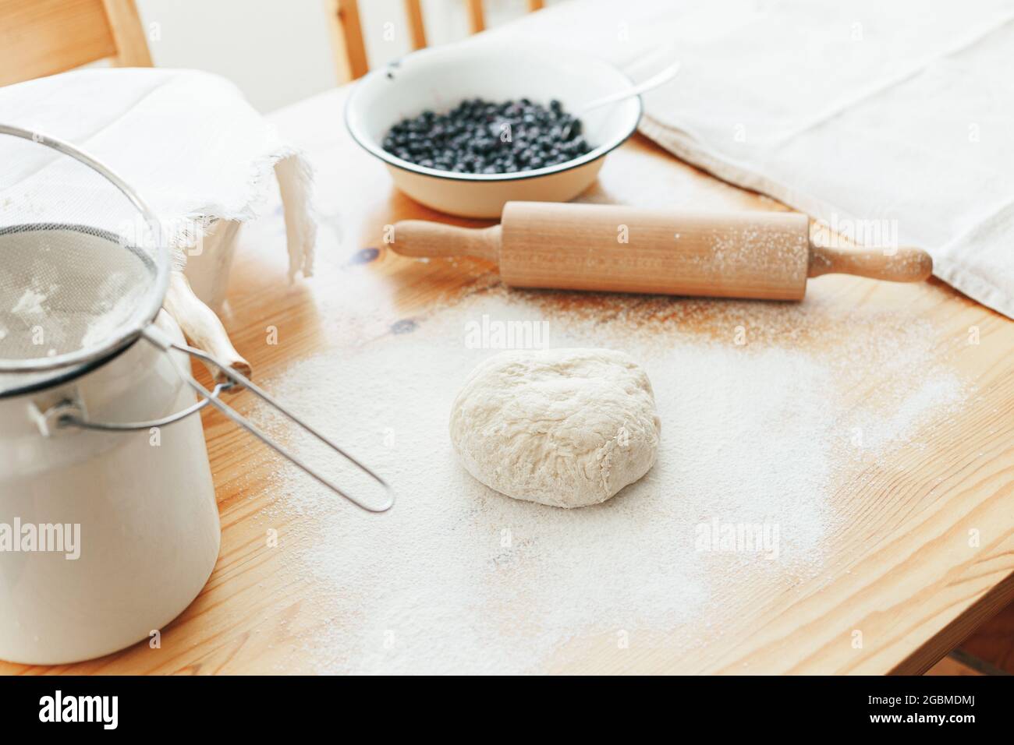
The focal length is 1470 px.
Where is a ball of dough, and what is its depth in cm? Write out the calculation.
Pixel: (556, 424)
Opposite edges: (450, 424), (659, 424)
Apparent span = 659 − 450 = 209 px
Physical span ≈ 14.2 cm
Depth = focal length × physical span / apparent span = 1470 × 14.2 / 209 = 99.9 cm
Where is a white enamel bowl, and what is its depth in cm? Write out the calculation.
Pixel: (495, 85)
Opposite edges: (345, 118), (639, 118)
Apparent span = 639 − 345 = 294 px
Physical span ≈ 26.1 cm
Depth = focal length × physical span / apparent span = 1470 × 26.1 / 294 = 130.5 cm
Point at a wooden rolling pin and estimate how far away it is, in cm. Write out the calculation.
Pixel: (655, 250)
Opposite edges: (395, 238), (931, 266)
Apparent span = √((931 − 395)² + (266 − 238)²) = 537 px
Physical span ≈ 41.8 cm
Depth = focal length × physical span / apparent span = 1470 × 41.8 / 537 = 114.4 cm
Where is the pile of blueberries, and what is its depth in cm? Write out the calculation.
Pixel: (489, 137)
Opposite edges: (384, 141), (580, 135)
Apparent span = √((580 − 384)² + (141 − 135)²) = 196 px
Physical span ≈ 17.1 cm
Depth = focal length × physical span / apparent span = 1470 × 17.1 / 196 = 128.3 cm
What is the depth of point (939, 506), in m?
0.983
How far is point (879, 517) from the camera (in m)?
0.978
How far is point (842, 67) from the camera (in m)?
1.408
